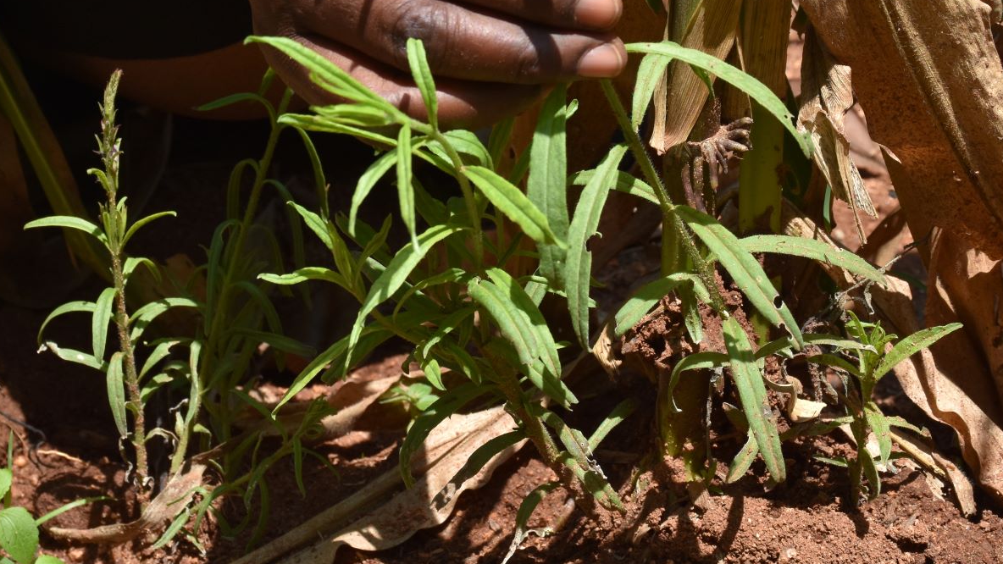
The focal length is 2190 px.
Input: 9.2 centimetres wide hole, the tiny green sprout at (860, 389) pass or not
Yes or no?
Output: yes
Input: Out of the young weed seedling at (526, 196) and the tiny green sprout at (860, 389), which is closer in?
Output: Comparing how far the young weed seedling at (526, 196) and the tiny green sprout at (860, 389) are from the camera, the nearer is the young weed seedling.
Input: In the actual world, the young weed seedling at (526, 196) is how far from the tiny green sprout at (860, 389)? Answer in centimetres. Roughly is fine.
Output: The direct distance between the young weed seedling at (526, 196) and the tiny green sprout at (860, 389) works out to 17 centimetres.
